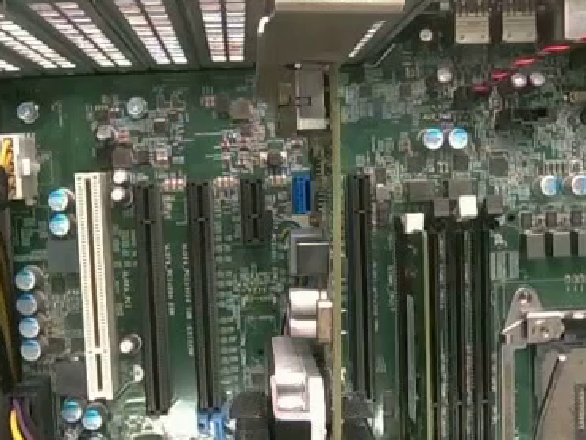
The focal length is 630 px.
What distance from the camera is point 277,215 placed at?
24.7cm

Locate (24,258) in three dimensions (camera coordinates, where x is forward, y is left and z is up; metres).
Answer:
(0.239, 0.105, -0.015)

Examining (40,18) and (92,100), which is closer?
(40,18)

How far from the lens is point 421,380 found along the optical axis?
0.829 feet

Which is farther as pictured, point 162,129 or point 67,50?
point 162,129

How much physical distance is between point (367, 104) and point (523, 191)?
2.83 inches

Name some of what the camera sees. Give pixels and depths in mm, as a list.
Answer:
- motherboard [488, 231]: 247 mm
- gpu [332, 310]: 143 mm

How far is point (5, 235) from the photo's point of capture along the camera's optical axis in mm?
236

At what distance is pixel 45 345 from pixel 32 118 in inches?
3.48

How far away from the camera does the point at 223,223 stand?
0.24 meters

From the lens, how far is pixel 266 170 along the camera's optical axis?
0.25 m

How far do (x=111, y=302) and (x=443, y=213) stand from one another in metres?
0.13

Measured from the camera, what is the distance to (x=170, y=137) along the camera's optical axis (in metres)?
0.24

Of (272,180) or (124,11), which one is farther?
(272,180)

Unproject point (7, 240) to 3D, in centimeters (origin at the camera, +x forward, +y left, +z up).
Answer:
(23.7, 11.1, -0.8)

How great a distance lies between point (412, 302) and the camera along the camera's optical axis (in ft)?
0.78

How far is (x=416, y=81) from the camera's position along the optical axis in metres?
0.25

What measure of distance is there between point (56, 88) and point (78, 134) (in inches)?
0.77
